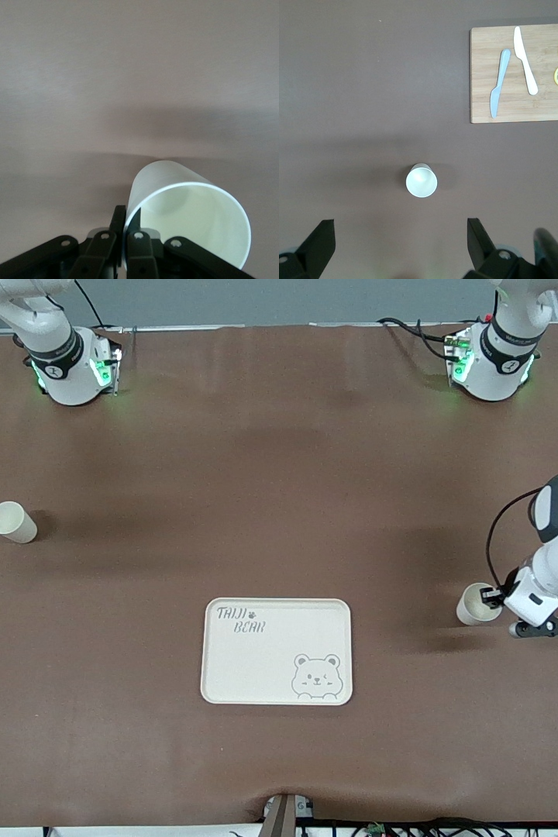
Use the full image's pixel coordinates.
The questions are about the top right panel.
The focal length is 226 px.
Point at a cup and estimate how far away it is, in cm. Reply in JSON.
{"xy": [420, 181], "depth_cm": 57.4}
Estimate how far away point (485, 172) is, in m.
0.628
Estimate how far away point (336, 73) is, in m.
0.589
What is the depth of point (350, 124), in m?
0.611
